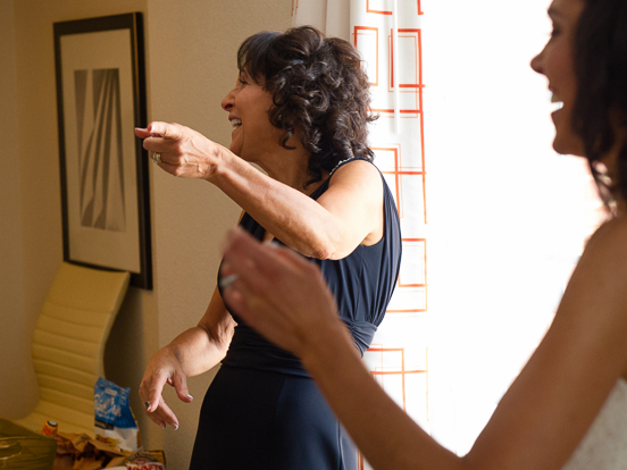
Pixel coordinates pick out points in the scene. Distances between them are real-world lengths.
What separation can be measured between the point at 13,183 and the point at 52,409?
1.41m

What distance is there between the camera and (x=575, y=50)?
3.66 ft

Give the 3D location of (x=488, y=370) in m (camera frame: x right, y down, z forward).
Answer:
(0.45, 0.35, 2.47)

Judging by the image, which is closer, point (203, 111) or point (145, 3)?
point (203, 111)

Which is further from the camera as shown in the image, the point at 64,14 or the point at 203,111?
the point at 64,14

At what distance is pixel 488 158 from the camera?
2.42 m

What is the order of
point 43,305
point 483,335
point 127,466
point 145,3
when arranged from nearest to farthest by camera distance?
1. point 483,335
2. point 127,466
3. point 145,3
4. point 43,305

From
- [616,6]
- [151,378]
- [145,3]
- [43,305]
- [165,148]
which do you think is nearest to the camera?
[616,6]

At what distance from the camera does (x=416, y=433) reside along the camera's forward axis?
1084 mm

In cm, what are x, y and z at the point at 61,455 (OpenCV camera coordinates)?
(-97, 85, 357)

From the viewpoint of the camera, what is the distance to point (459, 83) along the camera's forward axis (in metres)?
2.49

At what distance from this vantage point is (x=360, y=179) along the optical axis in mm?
1916

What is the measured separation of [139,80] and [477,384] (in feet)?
6.78

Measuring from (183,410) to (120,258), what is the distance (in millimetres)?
928

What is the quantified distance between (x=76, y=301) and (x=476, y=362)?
2.30 metres

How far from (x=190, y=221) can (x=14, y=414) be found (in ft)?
7.38

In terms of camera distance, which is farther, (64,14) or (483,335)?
(64,14)

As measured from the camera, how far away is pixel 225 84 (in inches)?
125

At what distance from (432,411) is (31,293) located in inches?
126

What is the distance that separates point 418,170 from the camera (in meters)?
2.37

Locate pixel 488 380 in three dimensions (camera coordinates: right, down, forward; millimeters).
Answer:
(453, 378, 2468)

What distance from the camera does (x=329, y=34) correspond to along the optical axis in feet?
7.86

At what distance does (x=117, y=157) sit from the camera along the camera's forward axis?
162 inches
